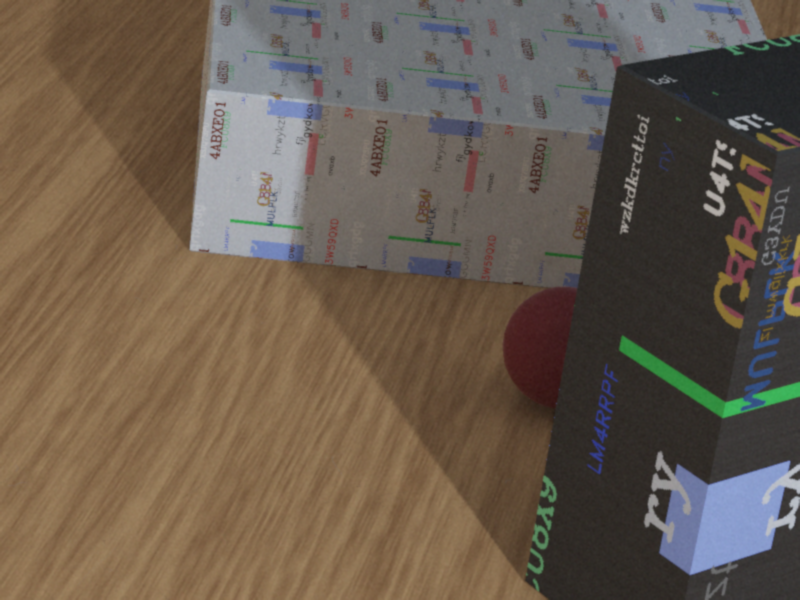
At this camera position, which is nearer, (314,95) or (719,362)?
(719,362)

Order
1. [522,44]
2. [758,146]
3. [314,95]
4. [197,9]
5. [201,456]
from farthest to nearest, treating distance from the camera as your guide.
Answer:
[197,9] > [522,44] > [314,95] > [201,456] > [758,146]

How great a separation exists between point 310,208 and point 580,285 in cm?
22.4

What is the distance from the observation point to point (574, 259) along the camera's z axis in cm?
99.0

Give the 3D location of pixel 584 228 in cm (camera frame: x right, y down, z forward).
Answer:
(6.5, -2.5, 98.5)

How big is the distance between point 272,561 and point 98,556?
5.0cm

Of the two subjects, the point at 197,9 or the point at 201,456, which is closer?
the point at 201,456

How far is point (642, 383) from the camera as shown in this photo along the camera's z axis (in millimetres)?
758

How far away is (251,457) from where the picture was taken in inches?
33.81

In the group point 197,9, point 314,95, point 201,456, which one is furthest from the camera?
point 197,9

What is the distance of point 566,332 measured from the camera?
35.05 inches

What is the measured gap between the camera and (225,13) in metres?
1.02

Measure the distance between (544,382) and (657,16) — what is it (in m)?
0.24

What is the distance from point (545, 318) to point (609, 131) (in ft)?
0.50

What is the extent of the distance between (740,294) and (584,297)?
6.1 centimetres

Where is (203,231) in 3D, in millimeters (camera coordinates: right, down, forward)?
(-69, -24, 980)

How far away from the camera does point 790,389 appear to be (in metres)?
0.75

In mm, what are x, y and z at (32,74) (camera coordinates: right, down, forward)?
(-146, -89, 1110)

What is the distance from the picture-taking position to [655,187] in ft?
2.43

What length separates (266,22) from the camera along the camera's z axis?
1.02 metres

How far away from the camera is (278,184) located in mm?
973

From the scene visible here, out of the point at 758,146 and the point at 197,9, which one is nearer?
the point at 758,146

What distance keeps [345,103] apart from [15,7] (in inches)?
10.24
